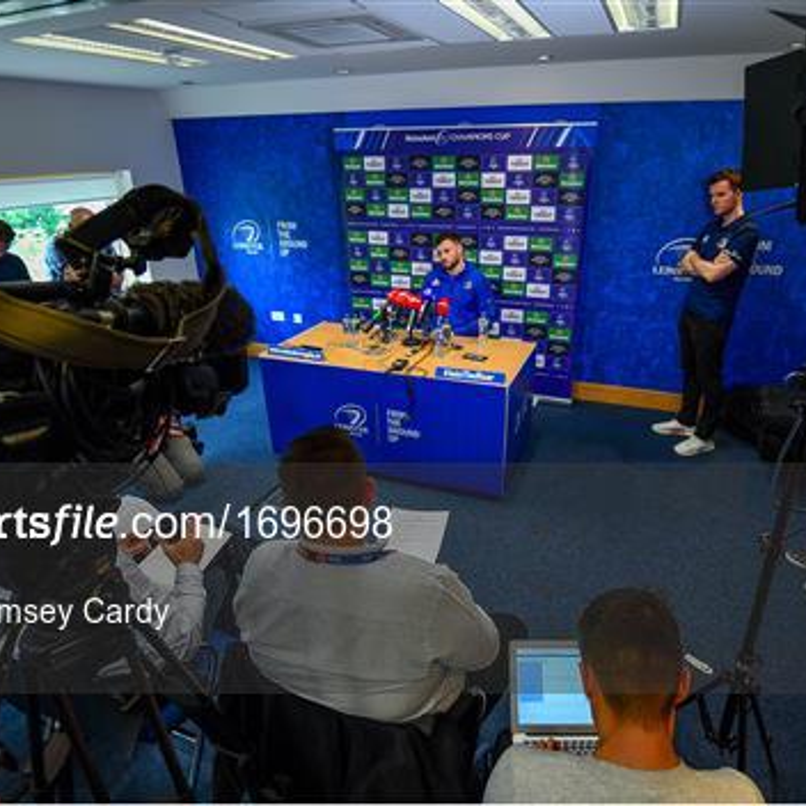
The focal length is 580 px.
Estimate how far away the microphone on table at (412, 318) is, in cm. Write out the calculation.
Opposite edges: (413, 292), (411, 345)
True span ≈ 34.8 cm
Apparent span = √((413 - 411)² + (345 - 292)²) = 53 px
Depth = focal length · true span / apparent span = 580 · 34.8 / 53 = 380.8 cm
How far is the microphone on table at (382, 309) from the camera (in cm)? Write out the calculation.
Opposite edges: (389, 290), (389, 332)
True span ≈ 28.6 cm
Apparent span = 332 - 290 = 42 px
Depth = focal length · true span / apparent span = 580 · 28.6 / 42 = 395.0 cm
